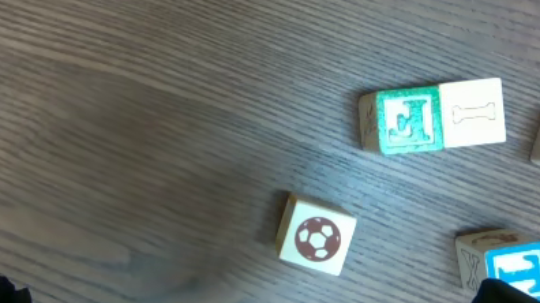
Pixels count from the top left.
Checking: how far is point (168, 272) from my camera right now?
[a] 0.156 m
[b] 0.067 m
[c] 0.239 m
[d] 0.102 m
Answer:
[c] 0.239 m
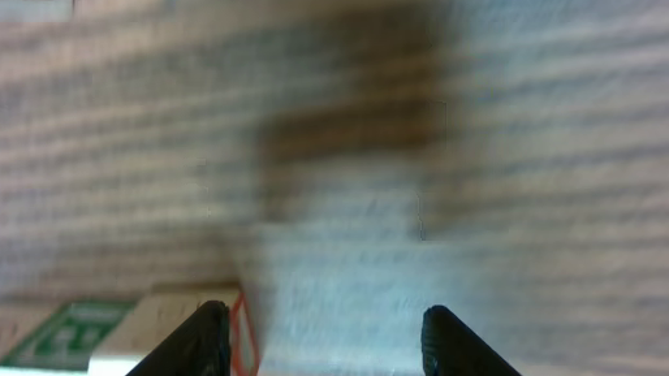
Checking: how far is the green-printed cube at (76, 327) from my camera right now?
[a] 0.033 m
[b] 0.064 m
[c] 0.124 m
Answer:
[c] 0.124 m
